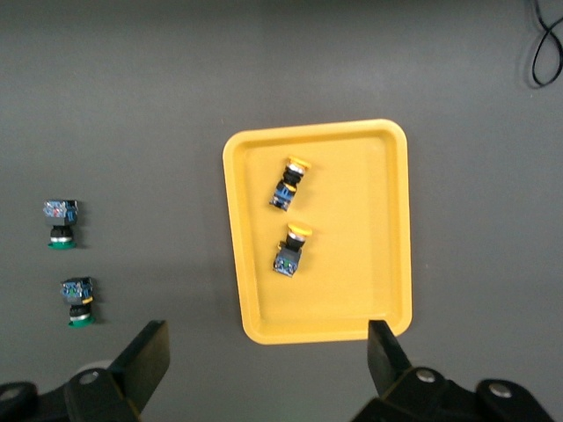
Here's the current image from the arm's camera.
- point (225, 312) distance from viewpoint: 57.6 cm
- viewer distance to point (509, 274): 53.6 cm
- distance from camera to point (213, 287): 56.9 cm
